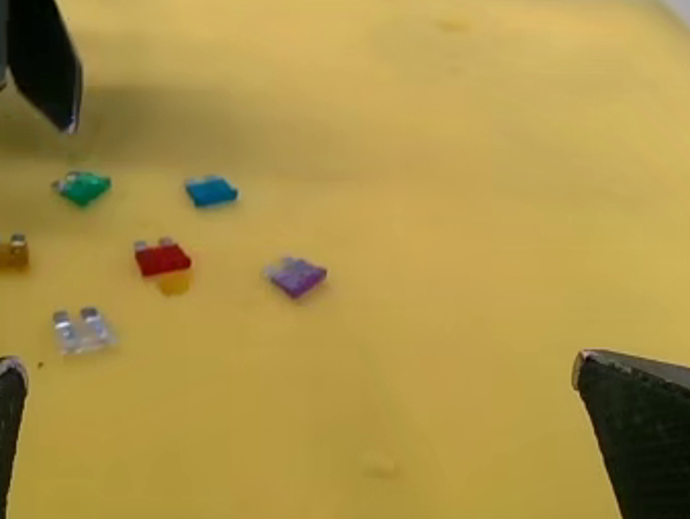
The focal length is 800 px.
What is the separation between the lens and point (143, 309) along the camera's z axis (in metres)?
0.271

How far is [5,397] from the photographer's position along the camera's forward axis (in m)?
0.088

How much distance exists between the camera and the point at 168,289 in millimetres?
282

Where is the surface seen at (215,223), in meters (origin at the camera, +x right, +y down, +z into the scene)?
(-0.052, -0.014, 0.316)

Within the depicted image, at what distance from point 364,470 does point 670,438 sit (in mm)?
163

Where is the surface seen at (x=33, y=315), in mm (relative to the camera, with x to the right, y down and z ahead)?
(-104, 19, 255)

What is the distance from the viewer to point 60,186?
0.307m

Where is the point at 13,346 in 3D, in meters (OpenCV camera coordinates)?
(-0.107, 0.028, 0.244)

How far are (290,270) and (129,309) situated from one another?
0.065 m

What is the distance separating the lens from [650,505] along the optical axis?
3.59 inches

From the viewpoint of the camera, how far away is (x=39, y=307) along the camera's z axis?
10.20 inches

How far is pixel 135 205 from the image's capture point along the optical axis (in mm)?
312

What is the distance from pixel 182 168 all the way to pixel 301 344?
107 millimetres

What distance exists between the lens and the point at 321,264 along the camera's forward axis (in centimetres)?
31.4

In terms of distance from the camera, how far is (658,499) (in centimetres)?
8.9
